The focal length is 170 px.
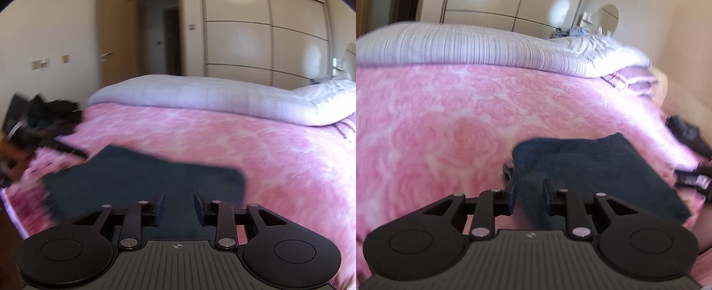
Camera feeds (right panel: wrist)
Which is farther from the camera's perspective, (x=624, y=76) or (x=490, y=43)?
(x=624, y=76)

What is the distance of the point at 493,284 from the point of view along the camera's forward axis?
0.036 m

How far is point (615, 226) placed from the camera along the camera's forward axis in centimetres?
6.0

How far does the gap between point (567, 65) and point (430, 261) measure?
0.794 metres

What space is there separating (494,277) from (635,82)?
3.581ft

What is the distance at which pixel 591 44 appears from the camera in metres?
0.914

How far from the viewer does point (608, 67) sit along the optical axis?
0.821m

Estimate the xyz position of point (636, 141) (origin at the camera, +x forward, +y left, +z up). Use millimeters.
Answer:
(468, -321, 10)

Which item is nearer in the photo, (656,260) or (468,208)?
(656,260)

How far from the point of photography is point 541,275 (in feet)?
0.131

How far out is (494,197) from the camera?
9.6 cm

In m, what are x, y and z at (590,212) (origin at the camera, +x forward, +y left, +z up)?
(0.093, -0.034, -0.040)

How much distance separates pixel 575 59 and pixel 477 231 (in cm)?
82.2

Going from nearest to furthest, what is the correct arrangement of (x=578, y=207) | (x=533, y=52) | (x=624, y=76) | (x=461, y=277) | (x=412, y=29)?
1. (x=461, y=277)
2. (x=578, y=207)
3. (x=412, y=29)
4. (x=533, y=52)
5. (x=624, y=76)

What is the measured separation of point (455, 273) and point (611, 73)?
1.051 meters

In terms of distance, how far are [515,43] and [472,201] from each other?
2.084 feet

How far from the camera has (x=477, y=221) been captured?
68 mm

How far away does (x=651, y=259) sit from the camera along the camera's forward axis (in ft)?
0.127

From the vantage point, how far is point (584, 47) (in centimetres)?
89.7

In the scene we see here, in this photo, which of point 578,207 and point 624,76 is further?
point 624,76

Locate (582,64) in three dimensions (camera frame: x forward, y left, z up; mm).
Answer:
(741, -236, 386)

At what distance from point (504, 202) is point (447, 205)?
0.034 meters

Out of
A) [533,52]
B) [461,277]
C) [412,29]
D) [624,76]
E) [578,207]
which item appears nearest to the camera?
[461,277]
